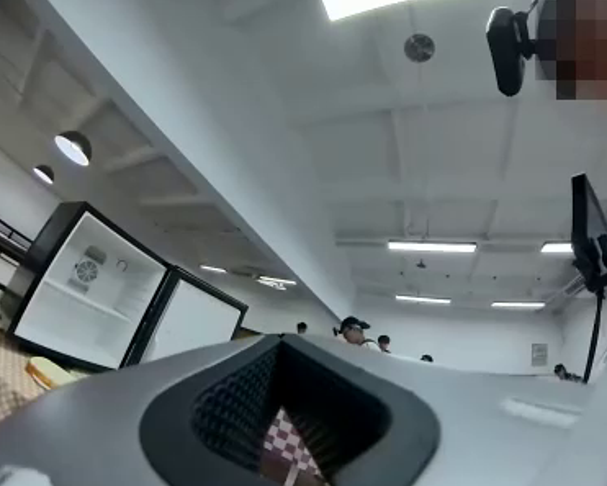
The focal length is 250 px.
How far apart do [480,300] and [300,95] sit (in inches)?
252.84

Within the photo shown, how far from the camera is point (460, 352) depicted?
5347mm

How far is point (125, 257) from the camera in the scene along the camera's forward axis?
2.871 ft

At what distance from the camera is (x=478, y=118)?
232.0cm

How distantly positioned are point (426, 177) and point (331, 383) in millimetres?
3791

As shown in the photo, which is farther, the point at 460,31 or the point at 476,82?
the point at 476,82

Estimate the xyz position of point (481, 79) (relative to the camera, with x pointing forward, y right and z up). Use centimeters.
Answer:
(192.1, 186.4, 160.8)

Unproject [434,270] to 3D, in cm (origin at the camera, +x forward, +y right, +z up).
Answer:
(525.1, 291.8, -65.7)

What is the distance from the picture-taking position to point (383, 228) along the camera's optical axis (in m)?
4.580

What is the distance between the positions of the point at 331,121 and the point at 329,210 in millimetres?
1870

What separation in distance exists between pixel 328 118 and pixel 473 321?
19.831ft

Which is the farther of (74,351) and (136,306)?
(136,306)

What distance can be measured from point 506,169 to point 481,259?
2.318 m

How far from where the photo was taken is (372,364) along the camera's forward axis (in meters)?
0.085

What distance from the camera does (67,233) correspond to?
0.538m

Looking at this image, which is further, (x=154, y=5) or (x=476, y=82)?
(x=476, y=82)

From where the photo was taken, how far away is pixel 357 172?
3.552 metres

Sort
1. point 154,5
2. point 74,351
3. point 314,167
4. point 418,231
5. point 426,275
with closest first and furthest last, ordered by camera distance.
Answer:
1. point 74,351
2. point 154,5
3. point 314,167
4. point 418,231
5. point 426,275

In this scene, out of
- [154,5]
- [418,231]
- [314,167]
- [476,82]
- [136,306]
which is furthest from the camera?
[418,231]

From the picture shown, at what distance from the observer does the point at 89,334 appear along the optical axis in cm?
76.0

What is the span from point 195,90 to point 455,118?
9.120 feet

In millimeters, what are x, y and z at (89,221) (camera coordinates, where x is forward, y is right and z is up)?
(619, -674, 52)

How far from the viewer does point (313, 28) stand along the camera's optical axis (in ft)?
6.321
